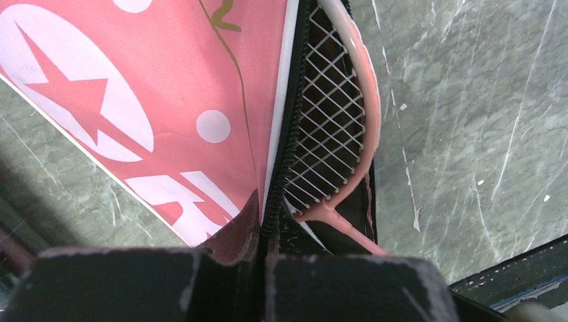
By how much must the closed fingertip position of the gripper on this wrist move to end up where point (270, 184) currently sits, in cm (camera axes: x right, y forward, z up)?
(0.2, -4.4, 0.9)

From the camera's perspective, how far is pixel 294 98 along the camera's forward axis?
0.323 feet

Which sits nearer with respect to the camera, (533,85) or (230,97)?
(230,97)

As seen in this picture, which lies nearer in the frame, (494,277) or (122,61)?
(122,61)

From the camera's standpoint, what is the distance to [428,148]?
0.997 feet

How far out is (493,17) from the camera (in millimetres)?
270

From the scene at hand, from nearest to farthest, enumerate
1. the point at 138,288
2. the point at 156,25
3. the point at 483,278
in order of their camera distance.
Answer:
the point at 138,288
the point at 156,25
the point at 483,278

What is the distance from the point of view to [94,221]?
0.26 metres

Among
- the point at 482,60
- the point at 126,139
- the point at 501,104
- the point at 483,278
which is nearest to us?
the point at 126,139

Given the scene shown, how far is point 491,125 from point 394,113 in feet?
0.39

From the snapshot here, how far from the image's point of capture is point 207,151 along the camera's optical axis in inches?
9.47

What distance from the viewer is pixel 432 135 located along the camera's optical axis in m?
0.30

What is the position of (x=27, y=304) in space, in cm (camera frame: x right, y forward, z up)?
(-2.7, 3.1, -1.5)

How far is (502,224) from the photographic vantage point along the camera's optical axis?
35.9 cm

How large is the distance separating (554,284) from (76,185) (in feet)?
2.00

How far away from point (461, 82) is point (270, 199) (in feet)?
0.90

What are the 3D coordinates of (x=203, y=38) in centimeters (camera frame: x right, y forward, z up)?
(-5.6, 20.5, 8.8)

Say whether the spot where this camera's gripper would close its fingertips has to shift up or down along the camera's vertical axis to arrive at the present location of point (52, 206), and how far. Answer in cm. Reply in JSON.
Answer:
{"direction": "down", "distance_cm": 2.2}

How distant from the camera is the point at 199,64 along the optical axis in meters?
0.21

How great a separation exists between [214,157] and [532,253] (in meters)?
0.44

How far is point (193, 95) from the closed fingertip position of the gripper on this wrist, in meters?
0.12

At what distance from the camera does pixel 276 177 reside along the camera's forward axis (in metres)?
0.10

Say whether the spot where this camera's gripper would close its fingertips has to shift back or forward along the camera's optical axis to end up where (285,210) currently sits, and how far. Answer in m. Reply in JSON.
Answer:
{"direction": "back", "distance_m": 0.037}

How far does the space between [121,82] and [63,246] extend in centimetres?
16.7

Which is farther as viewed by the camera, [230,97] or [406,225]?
[406,225]

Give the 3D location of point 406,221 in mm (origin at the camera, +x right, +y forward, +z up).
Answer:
(142, 330, -67)
